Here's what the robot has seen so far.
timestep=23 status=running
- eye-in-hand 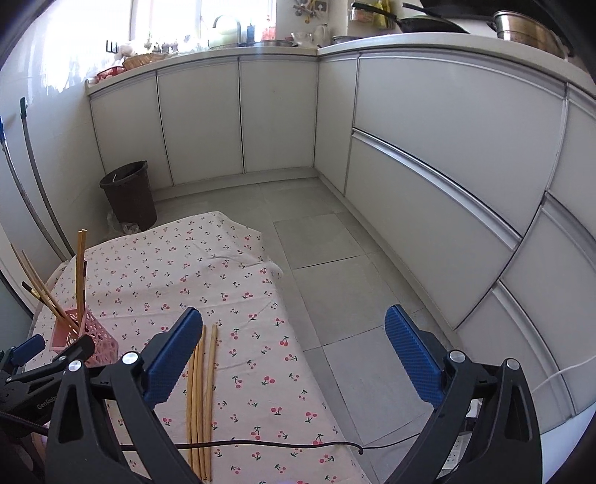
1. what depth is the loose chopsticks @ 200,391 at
Roughly 24.2 cm.
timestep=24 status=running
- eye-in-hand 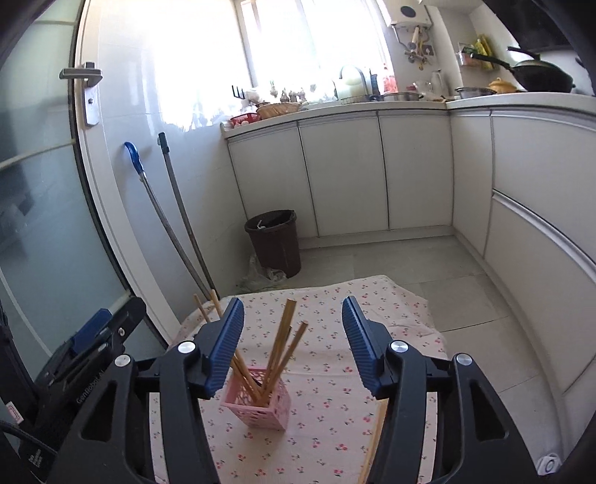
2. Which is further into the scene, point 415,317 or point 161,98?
That would be point 161,98.
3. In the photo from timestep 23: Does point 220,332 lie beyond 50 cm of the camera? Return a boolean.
false
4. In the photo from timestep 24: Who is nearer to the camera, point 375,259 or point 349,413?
Point 349,413 is the nearer one.
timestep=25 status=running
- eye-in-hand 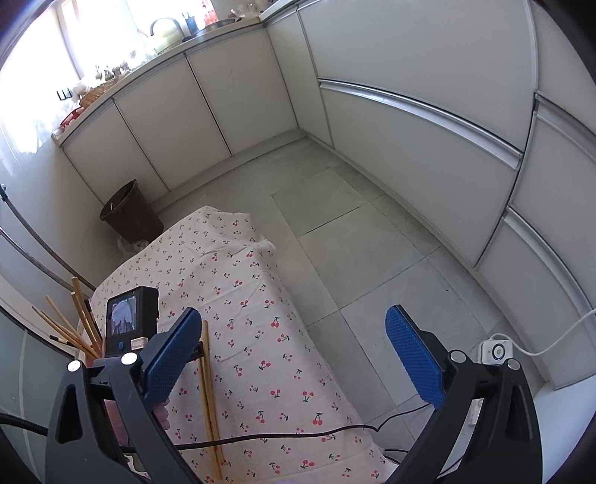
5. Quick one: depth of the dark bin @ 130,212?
The camera is 84.2 cm from the dark bin @ 130,212.
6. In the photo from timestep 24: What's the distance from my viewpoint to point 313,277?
Estimated at 112.7 cm.
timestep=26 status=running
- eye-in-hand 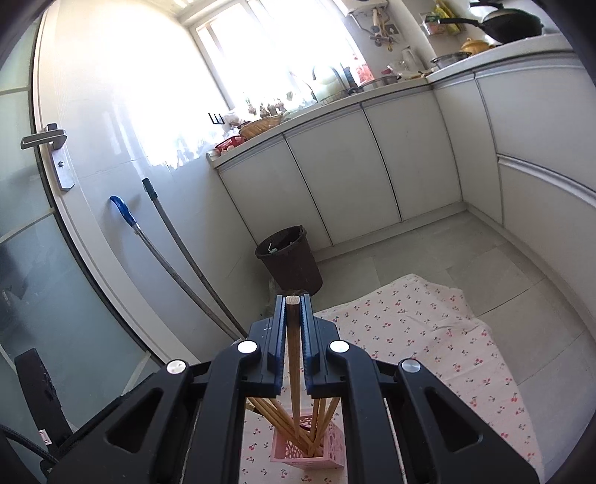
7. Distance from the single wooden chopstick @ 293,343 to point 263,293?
108.2 cm
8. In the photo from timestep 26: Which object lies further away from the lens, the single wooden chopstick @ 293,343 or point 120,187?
Point 120,187 is the farther one.
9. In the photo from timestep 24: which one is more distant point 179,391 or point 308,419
It would be point 308,419.
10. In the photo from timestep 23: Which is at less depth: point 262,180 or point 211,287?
Point 211,287 is closer.
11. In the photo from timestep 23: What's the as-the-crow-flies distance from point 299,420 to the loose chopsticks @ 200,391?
Roughly 13.5 cm in a straight line.
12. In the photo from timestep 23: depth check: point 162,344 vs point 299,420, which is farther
I think point 299,420.
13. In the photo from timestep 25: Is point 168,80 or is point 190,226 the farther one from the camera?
It's point 168,80.
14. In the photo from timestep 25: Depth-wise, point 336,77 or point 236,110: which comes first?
I'd say point 336,77.
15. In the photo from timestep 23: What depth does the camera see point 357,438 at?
Looks like 37.4 cm.
